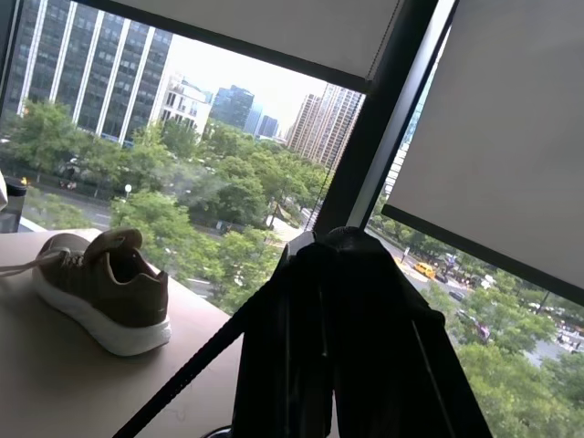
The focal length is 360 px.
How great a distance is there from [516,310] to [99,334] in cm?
77.2

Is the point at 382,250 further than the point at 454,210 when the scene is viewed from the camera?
No

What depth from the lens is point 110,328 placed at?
0.419m

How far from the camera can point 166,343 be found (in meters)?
0.435

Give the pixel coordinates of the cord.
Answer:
(191, 374)

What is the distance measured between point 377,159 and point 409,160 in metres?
0.109

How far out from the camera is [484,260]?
2.218 ft

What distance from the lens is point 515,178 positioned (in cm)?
62.0

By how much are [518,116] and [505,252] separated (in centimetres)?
23.8

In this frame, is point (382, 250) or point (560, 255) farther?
point (560, 255)

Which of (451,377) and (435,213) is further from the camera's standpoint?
(435,213)

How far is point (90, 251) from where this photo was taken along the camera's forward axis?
1.413ft

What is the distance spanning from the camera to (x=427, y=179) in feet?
2.280

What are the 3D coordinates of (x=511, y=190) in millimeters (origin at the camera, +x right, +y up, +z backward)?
(392, 47, -625)

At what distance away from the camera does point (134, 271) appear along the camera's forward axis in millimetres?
440

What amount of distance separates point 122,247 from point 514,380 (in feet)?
2.736

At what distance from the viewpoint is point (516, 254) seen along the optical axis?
2.095 ft

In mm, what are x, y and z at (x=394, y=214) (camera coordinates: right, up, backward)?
(224, 5, -749)
